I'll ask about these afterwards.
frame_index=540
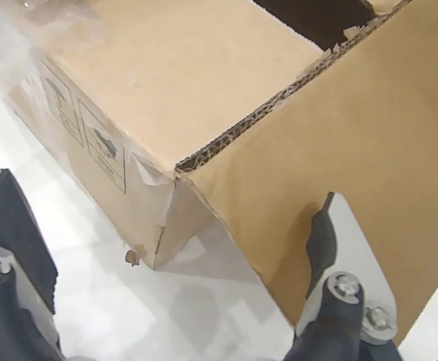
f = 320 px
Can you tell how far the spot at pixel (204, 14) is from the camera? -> 162 millimetres
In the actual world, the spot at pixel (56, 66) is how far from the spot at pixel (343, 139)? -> 136 millimetres
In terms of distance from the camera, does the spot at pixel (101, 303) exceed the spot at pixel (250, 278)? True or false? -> false
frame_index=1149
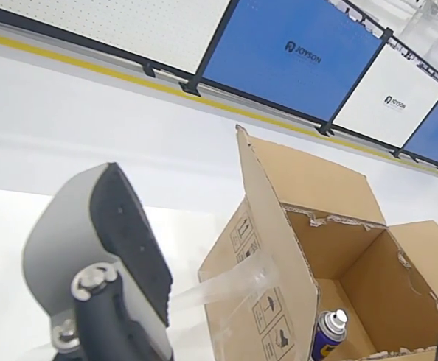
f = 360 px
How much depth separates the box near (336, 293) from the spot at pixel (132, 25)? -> 1661 millimetres
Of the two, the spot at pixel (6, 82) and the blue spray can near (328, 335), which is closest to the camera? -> the blue spray can near (328, 335)
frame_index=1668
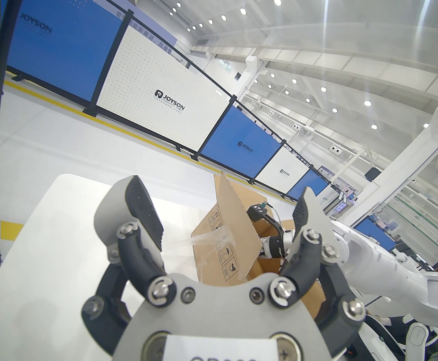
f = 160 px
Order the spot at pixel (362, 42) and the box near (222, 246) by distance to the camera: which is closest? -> the box near (222, 246)
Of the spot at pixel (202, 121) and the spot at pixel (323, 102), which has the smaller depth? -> the spot at pixel (202, 121)
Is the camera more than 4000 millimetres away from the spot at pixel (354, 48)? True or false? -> true
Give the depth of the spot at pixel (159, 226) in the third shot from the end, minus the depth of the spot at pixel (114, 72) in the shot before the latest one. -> -2225 millimetres
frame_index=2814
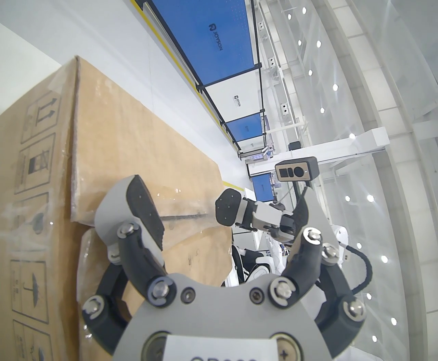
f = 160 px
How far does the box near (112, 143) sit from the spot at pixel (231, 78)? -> 3197 millimetres
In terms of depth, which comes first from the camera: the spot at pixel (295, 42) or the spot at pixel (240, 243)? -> the spot at pixel (240, 243)
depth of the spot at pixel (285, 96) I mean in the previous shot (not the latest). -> 9642 millimetres
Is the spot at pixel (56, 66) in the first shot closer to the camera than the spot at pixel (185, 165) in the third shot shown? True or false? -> true
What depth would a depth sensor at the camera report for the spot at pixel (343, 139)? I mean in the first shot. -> 159 millimetres
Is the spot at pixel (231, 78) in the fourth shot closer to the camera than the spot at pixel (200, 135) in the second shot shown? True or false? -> false
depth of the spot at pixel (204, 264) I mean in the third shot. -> 445 millimetres
